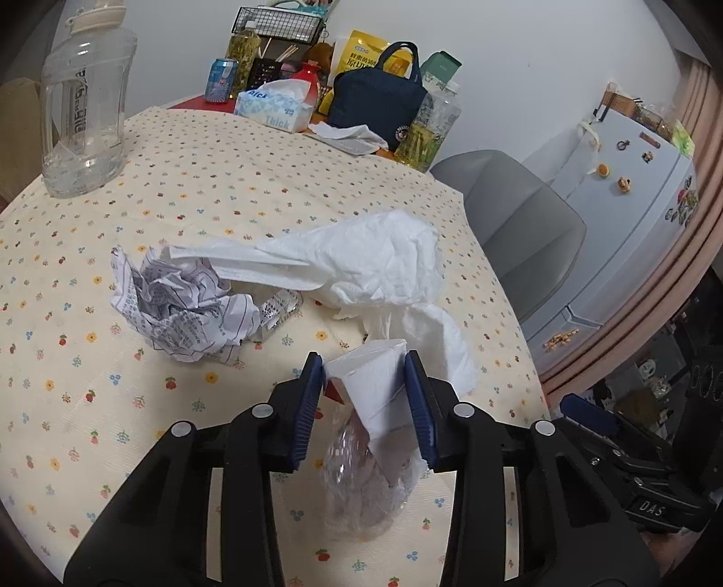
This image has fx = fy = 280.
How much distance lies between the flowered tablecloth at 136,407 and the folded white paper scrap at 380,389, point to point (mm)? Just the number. 131
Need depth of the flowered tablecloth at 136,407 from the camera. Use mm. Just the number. 103
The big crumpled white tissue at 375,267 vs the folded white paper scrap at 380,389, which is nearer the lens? folded white paper scrap
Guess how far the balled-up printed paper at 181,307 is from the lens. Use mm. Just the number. 108
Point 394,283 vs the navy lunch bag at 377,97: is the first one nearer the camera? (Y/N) Y
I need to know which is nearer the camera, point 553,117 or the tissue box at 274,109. tissue box at 274,109
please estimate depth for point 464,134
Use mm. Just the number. 888
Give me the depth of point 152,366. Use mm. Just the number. 123
